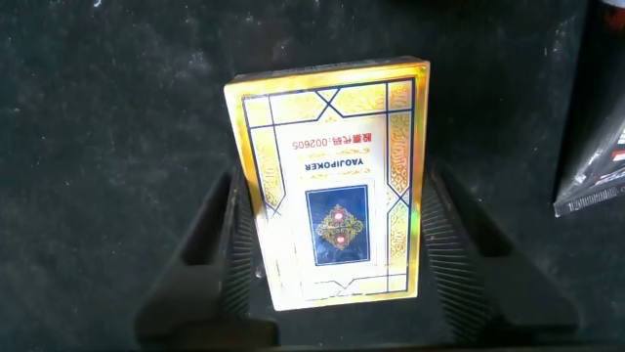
<question>Does the camera see the surface at [122, 251] at a greater distance than the surface at [377, 314]?</question>
<answer>no</answer>
<question>How far off is the surface at [32, 271] from the surface at [82, 181] (cm)? No need to be exact.</question>
<answer>about 6 centimeters</answer>
<question>how far away is the surface at [353, 32] from the surface at [122, 251]
In cm, please. No need to be exact.</question>
<answer>about 13 centimeters</answer>
<question>How far off is the surface at [353, 32] from whoever took this picture (cm)? No need to be exact.</question>
<answer>about 10 centimeters</answer>
<question>What is the direct line distance between the surface at [377, 314] and the surface at [588, 242] (cm)? No need to be exact.</question>
<answer>about 10 centimeters</answer>
<question>Let me know the depth of the surface at [295, 240]. In cm, please. No need to be exact.</question>
<answer>about 12 centimeters</answer>
